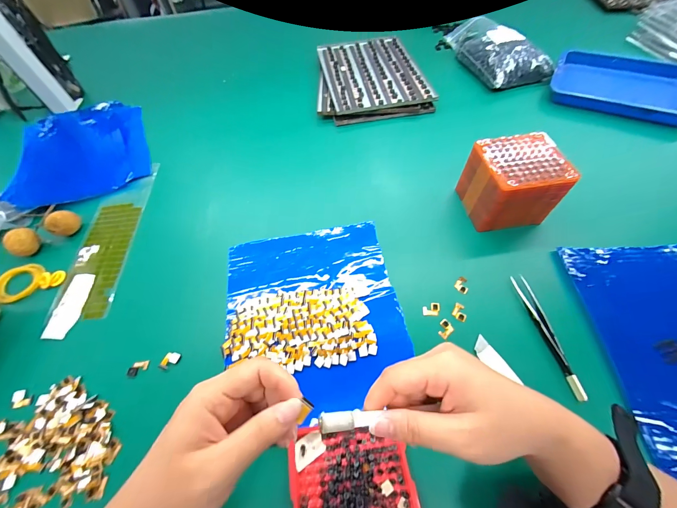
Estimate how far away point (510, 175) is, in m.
0.330
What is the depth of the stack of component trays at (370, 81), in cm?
58.2
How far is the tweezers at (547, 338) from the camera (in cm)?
30.2
